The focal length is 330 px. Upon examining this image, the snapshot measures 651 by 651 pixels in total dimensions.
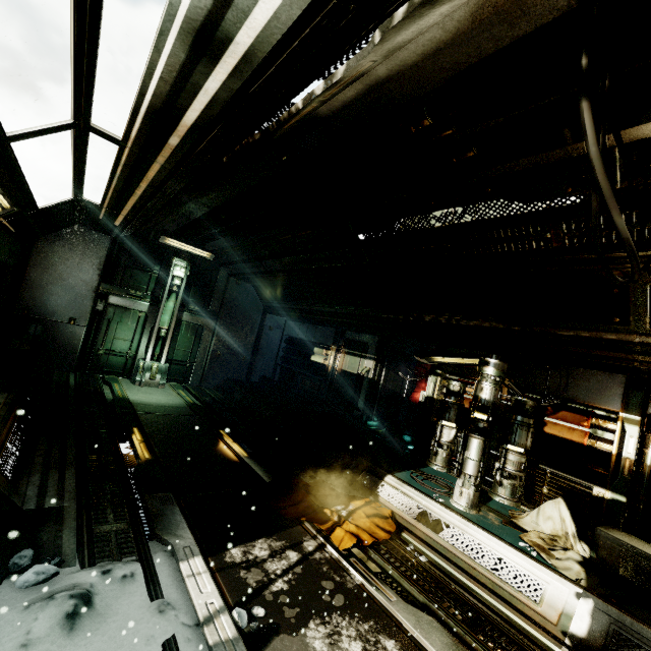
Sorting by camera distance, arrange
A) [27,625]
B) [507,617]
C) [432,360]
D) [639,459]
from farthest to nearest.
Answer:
[432,360] > [639,459] > [507,617] > [27,625]

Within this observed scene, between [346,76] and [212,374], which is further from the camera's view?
[212,374]

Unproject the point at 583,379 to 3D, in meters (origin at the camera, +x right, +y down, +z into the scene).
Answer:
(4.36, 0.92, 5.50)

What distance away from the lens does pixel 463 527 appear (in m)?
4.65

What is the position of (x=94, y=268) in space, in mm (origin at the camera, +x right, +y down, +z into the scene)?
(-6632, -1647, 9328)

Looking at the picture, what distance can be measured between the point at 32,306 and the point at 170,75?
30.1 feet

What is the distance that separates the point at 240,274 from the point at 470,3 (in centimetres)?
954

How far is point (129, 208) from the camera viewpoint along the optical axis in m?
6.08

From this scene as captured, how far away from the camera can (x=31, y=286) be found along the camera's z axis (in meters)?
8.55

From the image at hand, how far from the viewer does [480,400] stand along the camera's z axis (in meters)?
5.20

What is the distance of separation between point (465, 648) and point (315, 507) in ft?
7.48

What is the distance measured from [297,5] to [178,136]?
6.60ft

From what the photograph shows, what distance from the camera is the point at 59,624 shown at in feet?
7.32

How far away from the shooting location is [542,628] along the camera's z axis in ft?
11.5

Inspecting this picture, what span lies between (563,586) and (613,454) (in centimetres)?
238

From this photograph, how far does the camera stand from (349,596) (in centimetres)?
330

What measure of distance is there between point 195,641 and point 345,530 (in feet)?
7.10

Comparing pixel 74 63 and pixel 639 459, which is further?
pixel 639 459

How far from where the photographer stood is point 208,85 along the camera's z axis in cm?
239

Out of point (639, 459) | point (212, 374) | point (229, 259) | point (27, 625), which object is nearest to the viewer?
point (27, 625)

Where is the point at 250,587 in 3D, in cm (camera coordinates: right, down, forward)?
(-72, 251, 311)

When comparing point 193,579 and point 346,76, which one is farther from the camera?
point 193,579

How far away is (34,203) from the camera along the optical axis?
545 centimetres
